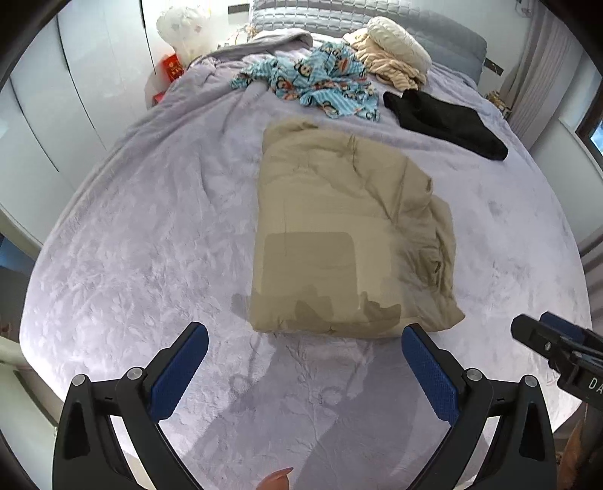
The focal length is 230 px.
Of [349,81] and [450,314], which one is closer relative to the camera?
[450,314]

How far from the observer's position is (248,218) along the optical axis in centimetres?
38.0

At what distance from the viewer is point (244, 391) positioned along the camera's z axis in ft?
0.814

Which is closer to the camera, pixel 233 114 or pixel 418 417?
pixel 418 417

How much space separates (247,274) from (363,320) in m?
0.181

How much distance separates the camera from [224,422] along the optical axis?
221mm

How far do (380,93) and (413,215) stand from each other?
73.4cm

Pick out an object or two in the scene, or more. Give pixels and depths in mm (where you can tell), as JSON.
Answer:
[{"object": "cream cushion", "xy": [400, 42]}, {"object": "folded tan garment", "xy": [339, 234], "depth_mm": 257}]

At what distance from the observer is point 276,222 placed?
10.68 inches

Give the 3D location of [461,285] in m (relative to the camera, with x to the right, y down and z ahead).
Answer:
(0.293, 0.051, 0.356)

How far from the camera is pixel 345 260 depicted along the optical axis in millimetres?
244

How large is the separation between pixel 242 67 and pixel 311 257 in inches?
39.45

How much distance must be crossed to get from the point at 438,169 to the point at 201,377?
65.7 centimetres

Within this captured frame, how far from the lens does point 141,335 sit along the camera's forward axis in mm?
263

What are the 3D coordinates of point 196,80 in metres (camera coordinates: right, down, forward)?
(-0.385, -0.643, 0.597)

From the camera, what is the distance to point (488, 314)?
0.332 metres

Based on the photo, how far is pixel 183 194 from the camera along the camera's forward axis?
0.394 metres

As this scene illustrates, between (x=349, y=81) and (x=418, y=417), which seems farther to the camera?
(x=349, y=81)
